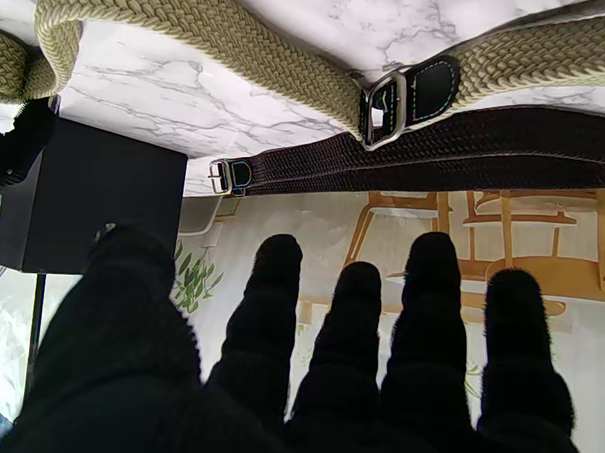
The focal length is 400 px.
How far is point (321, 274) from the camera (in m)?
0.74
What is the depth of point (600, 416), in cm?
50.5
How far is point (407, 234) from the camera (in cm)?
68.9
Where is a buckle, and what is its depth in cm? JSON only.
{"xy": [391, 85], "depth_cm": 23.8}
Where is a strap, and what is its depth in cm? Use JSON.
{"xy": [527, 147], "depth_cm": 26.3}
